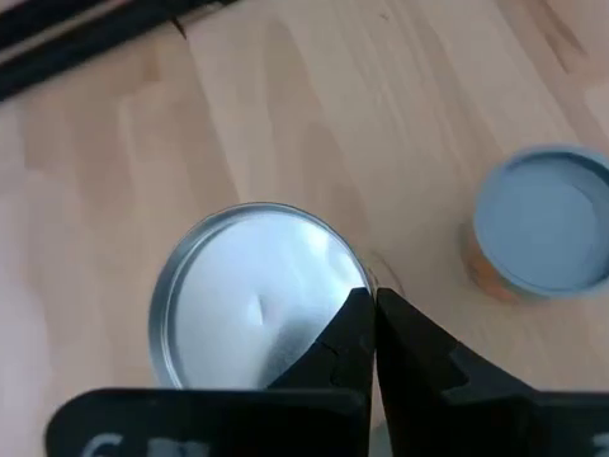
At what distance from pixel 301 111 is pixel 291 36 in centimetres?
5.8

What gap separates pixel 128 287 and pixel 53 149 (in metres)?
0.151

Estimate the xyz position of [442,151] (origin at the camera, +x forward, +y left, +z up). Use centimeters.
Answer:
(23.5, -8.0, 4.5)

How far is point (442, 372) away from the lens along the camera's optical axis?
6.2 centimetres

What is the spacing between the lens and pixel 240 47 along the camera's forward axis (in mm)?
288

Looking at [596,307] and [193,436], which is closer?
[193,436]

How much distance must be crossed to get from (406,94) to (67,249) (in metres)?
0.284

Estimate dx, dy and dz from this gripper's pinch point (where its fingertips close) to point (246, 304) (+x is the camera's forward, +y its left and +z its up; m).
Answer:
(0.017, 0.035, -0.002)

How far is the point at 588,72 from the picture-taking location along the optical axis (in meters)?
0.269

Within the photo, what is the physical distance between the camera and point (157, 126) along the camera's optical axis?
34.7 cm

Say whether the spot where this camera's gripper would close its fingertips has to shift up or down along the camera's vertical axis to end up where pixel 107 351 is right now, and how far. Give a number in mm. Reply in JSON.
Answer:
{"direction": "down", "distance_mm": 69}

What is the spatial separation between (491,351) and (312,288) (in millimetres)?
132

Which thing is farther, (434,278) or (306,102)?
(306,102)

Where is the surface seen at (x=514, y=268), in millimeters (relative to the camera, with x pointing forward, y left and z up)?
(163, -86, -16)

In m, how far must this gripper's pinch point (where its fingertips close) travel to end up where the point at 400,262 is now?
0.123

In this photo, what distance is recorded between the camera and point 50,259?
341mm

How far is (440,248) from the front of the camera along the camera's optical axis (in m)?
0.222

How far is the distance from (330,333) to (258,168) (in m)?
0.196

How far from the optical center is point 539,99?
0.749ft

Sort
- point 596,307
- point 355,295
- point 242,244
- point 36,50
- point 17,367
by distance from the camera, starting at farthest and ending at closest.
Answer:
point 36,50 > point 17,367 > point 596,307 > point 242,244 > point 355,295

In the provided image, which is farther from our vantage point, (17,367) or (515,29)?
(17,367)

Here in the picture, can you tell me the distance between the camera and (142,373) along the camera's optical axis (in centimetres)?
29.7

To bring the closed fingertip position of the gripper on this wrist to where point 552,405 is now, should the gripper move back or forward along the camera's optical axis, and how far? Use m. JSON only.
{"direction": "back", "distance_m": 0.075}

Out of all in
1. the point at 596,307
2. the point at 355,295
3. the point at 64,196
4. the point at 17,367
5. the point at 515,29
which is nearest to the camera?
the point at 355,295

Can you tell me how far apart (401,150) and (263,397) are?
22.3cm

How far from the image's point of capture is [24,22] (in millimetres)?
397

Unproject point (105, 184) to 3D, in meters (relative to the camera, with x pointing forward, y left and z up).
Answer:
(0.346, 0.161, 0.036)
